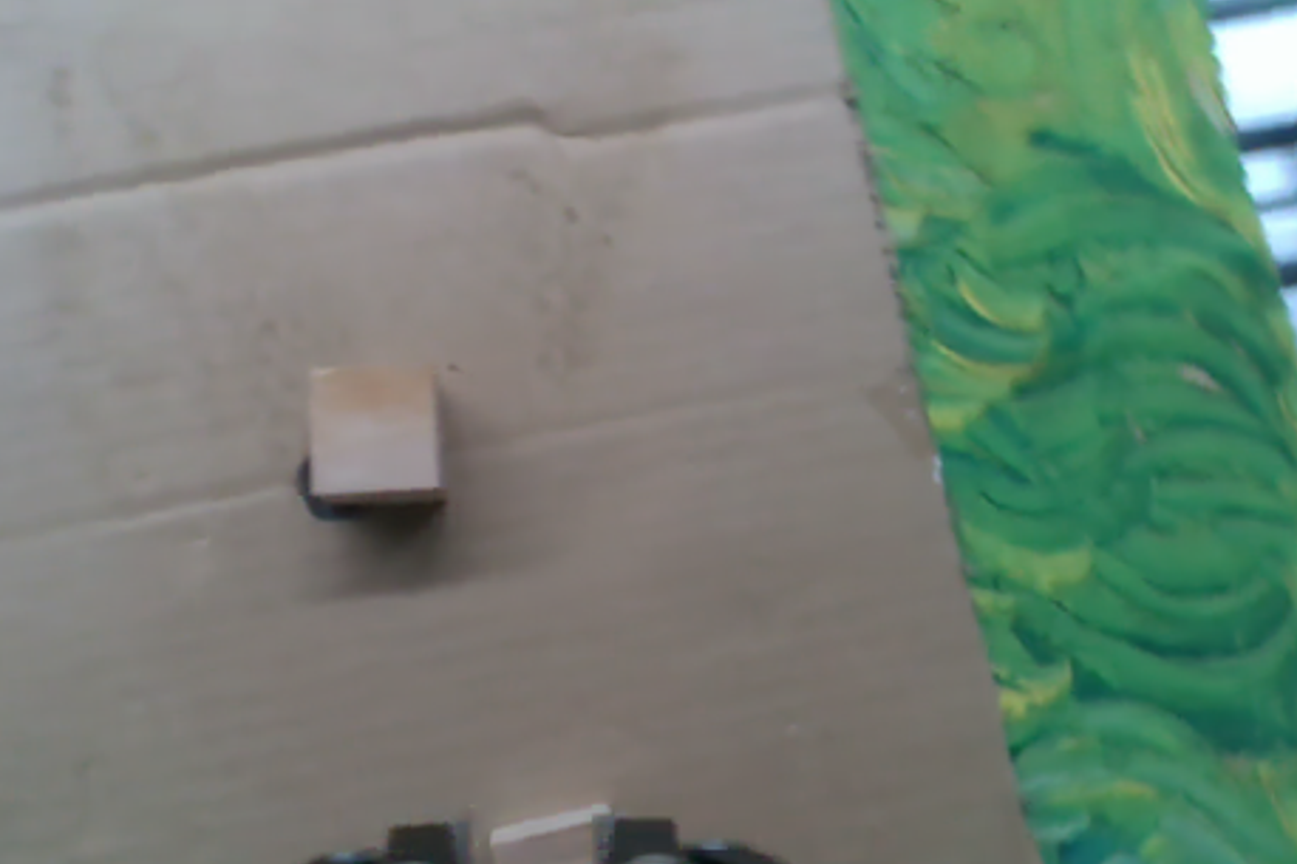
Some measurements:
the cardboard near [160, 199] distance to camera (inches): 13.5
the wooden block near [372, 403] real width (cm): 3.1
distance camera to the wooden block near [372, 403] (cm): 30.5
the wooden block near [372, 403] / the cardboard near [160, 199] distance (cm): 9.2
